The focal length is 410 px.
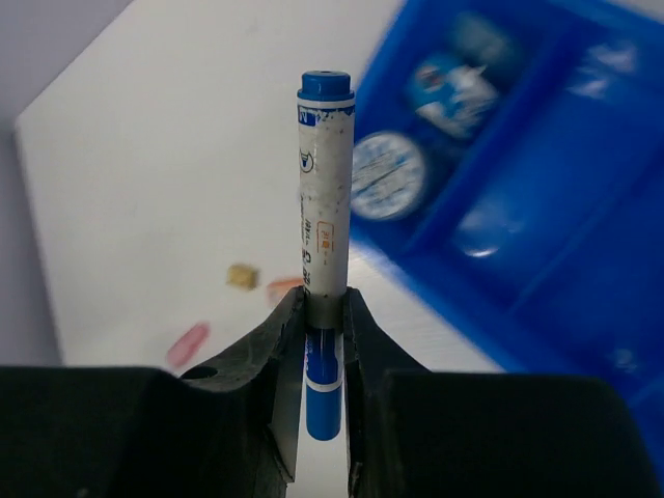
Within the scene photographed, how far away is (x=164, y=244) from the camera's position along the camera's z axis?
535mm

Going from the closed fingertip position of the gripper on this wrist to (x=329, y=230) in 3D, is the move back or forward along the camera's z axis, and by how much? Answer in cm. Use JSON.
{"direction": "back", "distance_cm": 2.9}

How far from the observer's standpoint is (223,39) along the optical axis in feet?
1.501

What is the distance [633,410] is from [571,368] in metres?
0.049

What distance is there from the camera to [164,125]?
20.43 inches

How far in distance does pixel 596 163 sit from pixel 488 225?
3.34 inches

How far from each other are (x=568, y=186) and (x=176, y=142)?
438mm

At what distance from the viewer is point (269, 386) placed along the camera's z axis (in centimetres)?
7.0

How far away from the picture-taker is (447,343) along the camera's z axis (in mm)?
349

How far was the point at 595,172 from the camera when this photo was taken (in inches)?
11.13

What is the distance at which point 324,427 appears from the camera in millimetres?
159

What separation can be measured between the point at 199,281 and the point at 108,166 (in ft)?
0.799

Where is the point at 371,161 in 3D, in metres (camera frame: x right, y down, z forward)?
(0.022, -0.061, 0.292)

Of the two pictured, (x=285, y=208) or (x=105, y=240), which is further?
(x=105, y=240)

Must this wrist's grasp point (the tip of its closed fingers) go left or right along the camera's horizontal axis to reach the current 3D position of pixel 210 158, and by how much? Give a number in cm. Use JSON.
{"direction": "left", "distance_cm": 14.9}

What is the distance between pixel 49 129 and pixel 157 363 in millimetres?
437

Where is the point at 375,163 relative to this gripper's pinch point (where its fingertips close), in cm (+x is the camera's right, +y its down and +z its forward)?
(3.0, -7.8, 14.2)

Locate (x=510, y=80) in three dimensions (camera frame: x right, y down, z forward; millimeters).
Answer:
(113, -110, 268)

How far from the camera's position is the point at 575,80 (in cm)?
28.2

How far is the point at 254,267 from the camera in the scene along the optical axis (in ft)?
1.496

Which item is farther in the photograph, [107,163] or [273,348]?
[107,163]

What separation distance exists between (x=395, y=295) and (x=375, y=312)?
0.028 m

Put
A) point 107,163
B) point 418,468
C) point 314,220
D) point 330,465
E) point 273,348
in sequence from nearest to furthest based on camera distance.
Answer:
point 418,468
point 273,348
point 314,220
point 330,465
point 107,163

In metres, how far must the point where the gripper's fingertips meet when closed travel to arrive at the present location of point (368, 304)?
0.241

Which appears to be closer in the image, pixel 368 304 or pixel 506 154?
pixel 506 154

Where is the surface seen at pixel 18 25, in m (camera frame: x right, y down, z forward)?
(-0.430, -0.294, 0.537)

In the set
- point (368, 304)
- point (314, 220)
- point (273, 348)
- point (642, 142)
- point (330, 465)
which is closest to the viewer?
point (273, 348)
